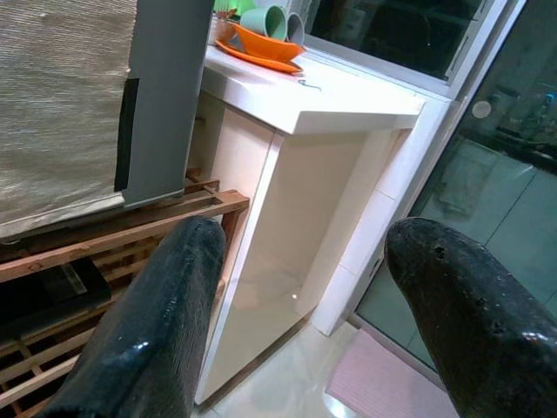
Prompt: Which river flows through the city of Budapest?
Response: The Danube flows through Budapest.

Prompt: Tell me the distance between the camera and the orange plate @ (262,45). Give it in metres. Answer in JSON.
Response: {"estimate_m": 0.761}

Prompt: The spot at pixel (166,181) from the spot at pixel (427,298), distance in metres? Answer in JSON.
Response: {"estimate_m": 0.402}

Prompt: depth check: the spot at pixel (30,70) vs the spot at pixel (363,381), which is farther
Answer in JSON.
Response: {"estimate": "spot at pixel (363,381)"}

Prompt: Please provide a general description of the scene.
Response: Two dark gripper fingers extend into an indoor space with a pale tiled floor. A white counter holding colorful dishes stands beneath a window, with a slatted wooden rack and a grey, silver-covered object to its left. A glass door and a pink mat are visible on the right.

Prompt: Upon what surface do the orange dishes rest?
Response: On the white countertop.

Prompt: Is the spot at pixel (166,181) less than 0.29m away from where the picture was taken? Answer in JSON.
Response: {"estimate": false}

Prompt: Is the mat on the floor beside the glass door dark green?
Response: No, it is pink.

